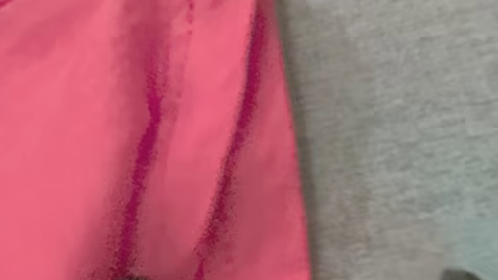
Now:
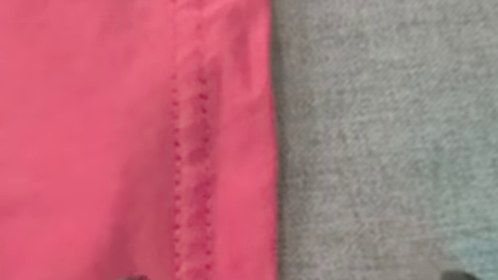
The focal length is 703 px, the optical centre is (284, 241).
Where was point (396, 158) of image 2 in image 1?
out of view
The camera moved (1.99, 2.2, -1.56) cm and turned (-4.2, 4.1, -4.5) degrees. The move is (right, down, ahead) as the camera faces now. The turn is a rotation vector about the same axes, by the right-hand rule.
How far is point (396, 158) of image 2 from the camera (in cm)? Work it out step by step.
In image 1: out of view, so can't triangulate
Depth ≈ 11.3 cm
